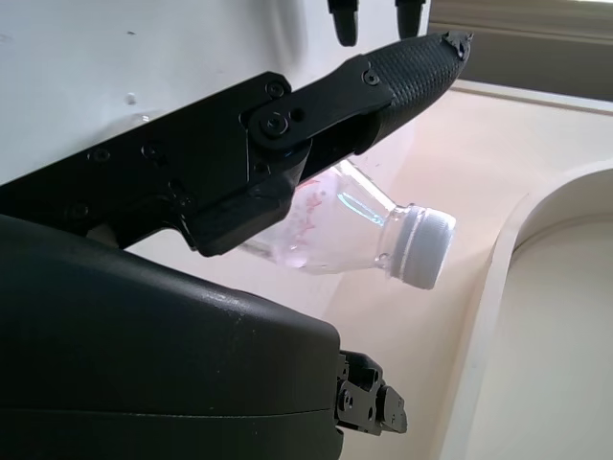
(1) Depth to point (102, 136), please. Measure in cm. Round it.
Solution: Roughly 19cm from the viewpoint.
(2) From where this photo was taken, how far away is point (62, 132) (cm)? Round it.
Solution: Looks like 17cm.
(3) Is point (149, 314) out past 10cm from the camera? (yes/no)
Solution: No.
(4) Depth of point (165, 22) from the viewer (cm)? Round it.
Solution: Roughly 20cm from the viewpoint.
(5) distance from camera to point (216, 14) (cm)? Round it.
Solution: Depth: 23cm.
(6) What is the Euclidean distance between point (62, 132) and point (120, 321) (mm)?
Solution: About 156mm apart.
